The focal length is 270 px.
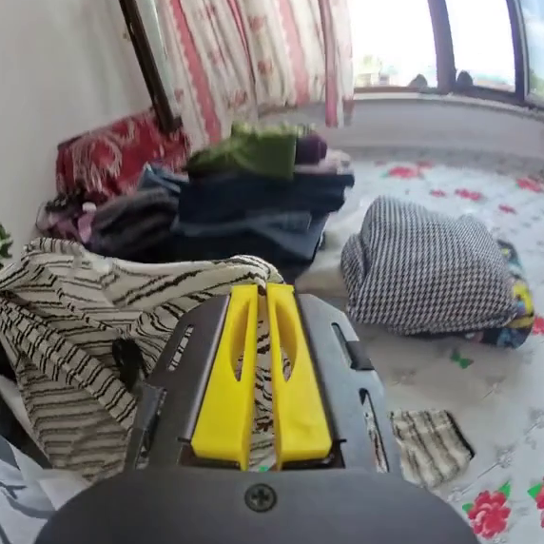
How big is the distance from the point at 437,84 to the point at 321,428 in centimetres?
183.7

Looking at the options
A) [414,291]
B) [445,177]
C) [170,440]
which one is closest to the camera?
[170,440]

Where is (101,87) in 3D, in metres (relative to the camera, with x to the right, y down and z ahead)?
(-1.048, -1.201, 1.248)

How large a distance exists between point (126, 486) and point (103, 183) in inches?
54.84

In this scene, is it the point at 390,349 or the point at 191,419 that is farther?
the point at 390,349

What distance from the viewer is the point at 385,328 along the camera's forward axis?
1.704 feet

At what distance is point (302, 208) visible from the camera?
1.647 ft

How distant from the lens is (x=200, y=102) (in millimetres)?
1397

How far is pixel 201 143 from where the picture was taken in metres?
1.502

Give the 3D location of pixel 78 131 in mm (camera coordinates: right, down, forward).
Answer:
(-1136, -869, 1219)

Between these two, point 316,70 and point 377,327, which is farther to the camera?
point 316,70

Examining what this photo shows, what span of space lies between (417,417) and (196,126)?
5.630 ft

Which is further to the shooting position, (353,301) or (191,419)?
(353,301)

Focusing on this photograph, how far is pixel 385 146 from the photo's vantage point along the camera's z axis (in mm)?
1380

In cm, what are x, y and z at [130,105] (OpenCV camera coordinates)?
(-93.3, -115.7, 146.6)

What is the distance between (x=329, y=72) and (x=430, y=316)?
1381 millimetres

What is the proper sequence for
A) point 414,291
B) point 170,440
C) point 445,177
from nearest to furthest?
point 170,440 → point 414,291 → point 445,177

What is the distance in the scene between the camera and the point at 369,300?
45.4 cm

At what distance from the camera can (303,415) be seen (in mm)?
64

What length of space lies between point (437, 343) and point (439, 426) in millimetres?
172

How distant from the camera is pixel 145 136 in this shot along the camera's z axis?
125.8 cm

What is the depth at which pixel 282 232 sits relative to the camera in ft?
1.766

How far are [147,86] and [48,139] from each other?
25.33 inches
